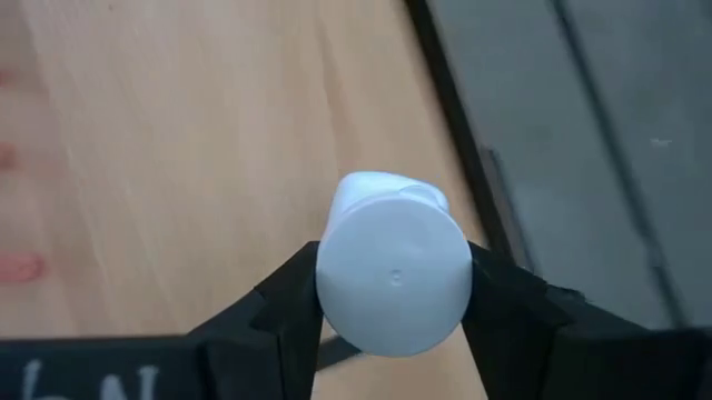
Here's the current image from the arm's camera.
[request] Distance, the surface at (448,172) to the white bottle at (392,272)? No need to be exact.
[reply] approx. 312 millimetres
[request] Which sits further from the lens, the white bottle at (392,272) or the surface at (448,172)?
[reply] the surface at (448,172)
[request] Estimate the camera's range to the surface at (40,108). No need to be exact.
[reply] approx. 306 millimetres
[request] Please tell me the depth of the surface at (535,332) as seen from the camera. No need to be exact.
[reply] approx. 65 millimetres
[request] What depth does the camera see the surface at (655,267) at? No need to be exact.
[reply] approx. 960 millimetres
